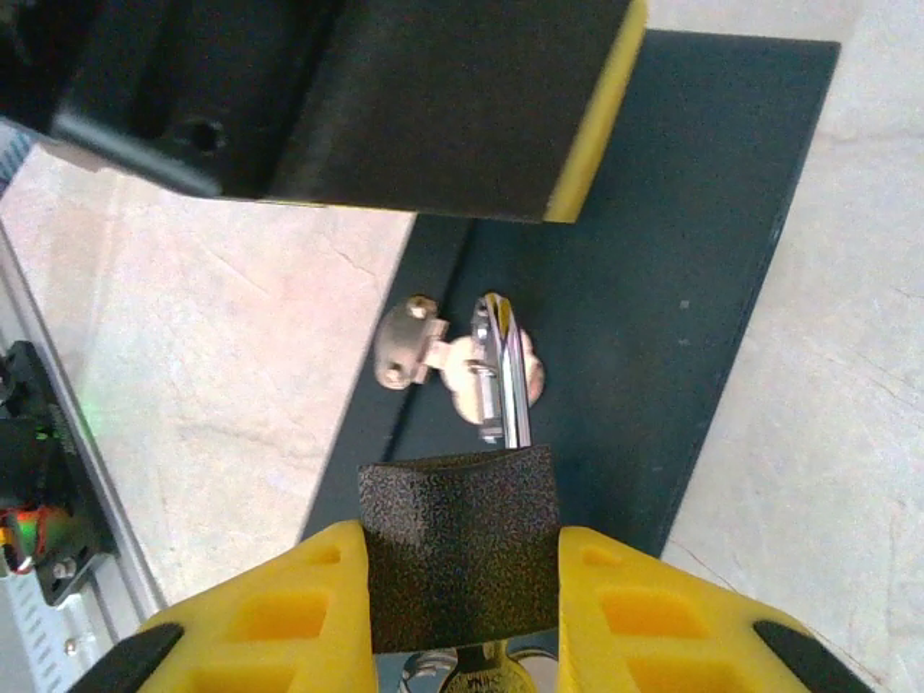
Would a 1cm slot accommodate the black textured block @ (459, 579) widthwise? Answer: nope
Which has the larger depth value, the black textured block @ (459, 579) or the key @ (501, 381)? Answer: the key
